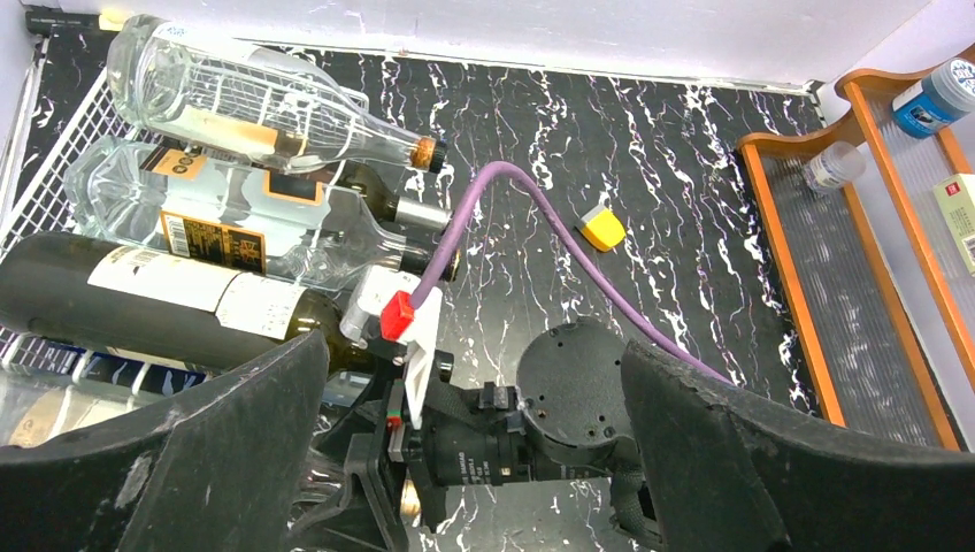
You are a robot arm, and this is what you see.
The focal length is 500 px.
If a flash went off at the camera, which object would its light reach last, the wine bottle located at column 96, row 293 or the small yellow block located at column 600, row 227?
the small yellow block
If this image had been mistakenly mirrored left-to-right, on which side of the small yellow block located at column 600, row 227 would the wine bottle located at column 96, row 293 appear, left or right?
right
If you subtract the horizontal image position of the wine bottle located at column 96, row 293 from that of the small yellow block located at column 600, row 227, measured from the left edge, is the result positive?
yes
